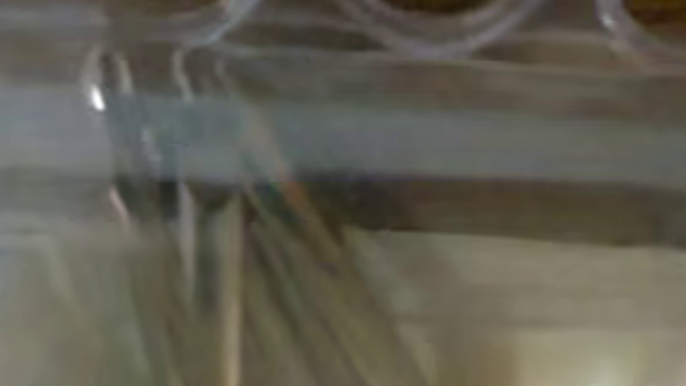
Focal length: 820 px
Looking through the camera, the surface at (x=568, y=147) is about 2.6 inches away.
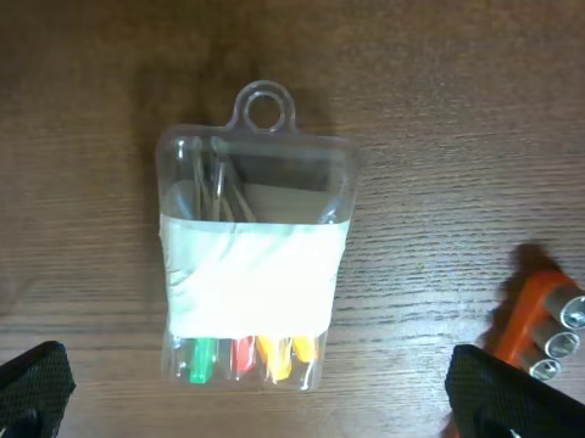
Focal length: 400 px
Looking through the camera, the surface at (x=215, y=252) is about 5.4 inches away.
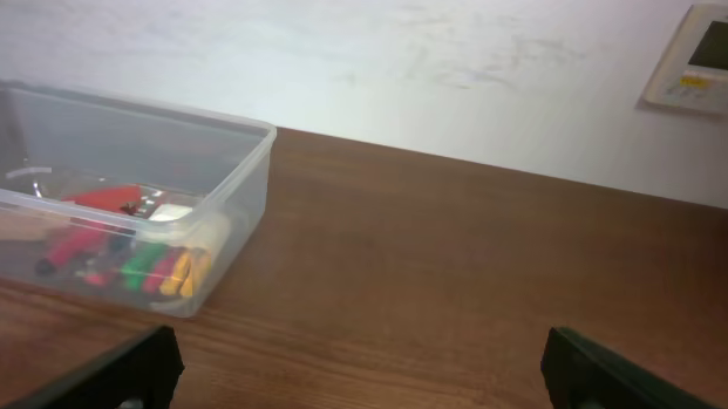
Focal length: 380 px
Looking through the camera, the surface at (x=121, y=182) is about 17.0 inches away.
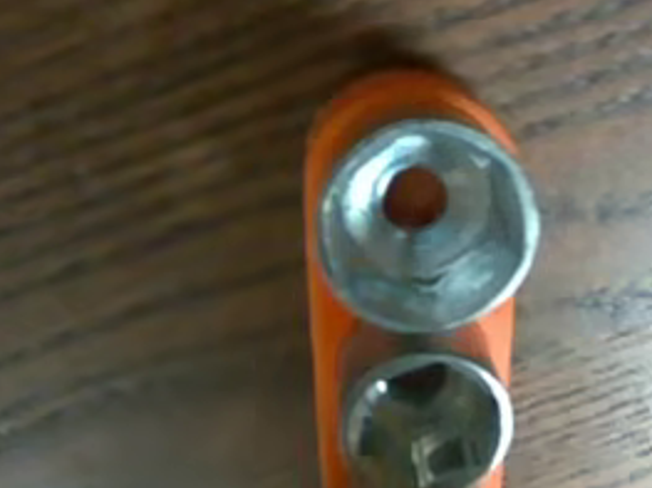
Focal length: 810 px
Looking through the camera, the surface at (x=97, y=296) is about 3.3 inches away.
